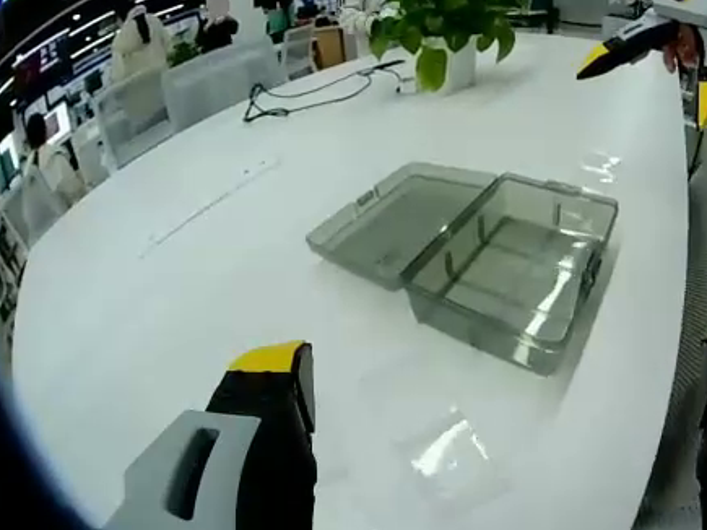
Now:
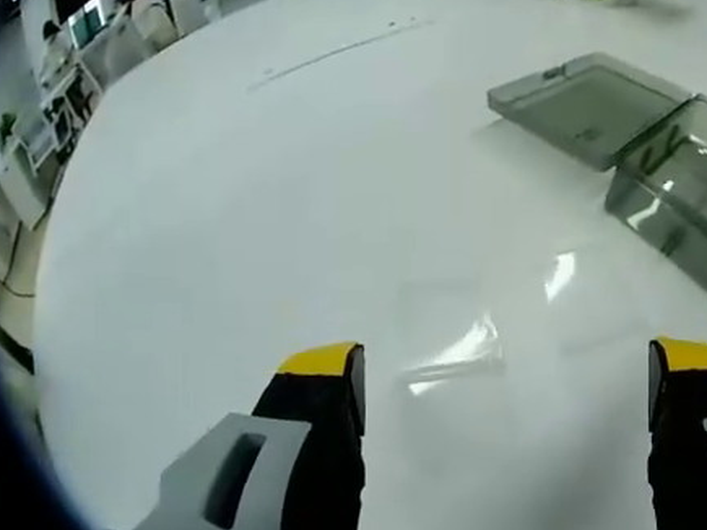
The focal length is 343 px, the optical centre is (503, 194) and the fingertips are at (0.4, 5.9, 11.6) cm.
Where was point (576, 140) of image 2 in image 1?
[376, 267]
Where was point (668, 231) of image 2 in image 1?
[467, 332]
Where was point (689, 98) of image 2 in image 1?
[493, 181]
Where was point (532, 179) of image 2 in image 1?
[354, 308]
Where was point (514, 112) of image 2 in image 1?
[329, 253]
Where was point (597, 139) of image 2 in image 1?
[393, 261]
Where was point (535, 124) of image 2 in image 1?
[344, 260]
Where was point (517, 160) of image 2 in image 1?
[341, 292]
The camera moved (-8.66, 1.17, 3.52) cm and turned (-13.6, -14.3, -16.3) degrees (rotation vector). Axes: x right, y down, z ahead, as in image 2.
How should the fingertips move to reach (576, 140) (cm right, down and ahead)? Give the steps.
In image 1: (376, 267)
Lens distortion: too large to triangulate
Depth ≈ 23.5 cm
Right of the camera = (x − centre x) × depth ÷ focal length = (576 − 503) × 23.5 ÷ 343 = 5.0 cm
Down from the camera = (y − centre y) × depth ÷ focal length = (140 − 194) × 23.5 ÷ 343 = -3.7 cm
Offset = (right, down, depth) − fingertips = (5.0, -3.7, 23.5) − (0.4, 5.9, 11.6) = (4.6, -9.6, 11.9) cm
Is that point where the fingertips would close? no
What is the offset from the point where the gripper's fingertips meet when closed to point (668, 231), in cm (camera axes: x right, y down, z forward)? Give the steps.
In image 1: (467, 332)
Lens distortion: too large to triangulate
Depth ≈ 19.1 cm
Right of the camera ≈ 10.1 cm
Down from the camera ≈ 2.2 cm
Offset = (right, down, depth) − fingertips = (10.1, 2.2, 19.1) − (0.4, 5.9, 11.6) = (9.7, -3.7, 7.5) cm
Is that point where the fingertips would close? no
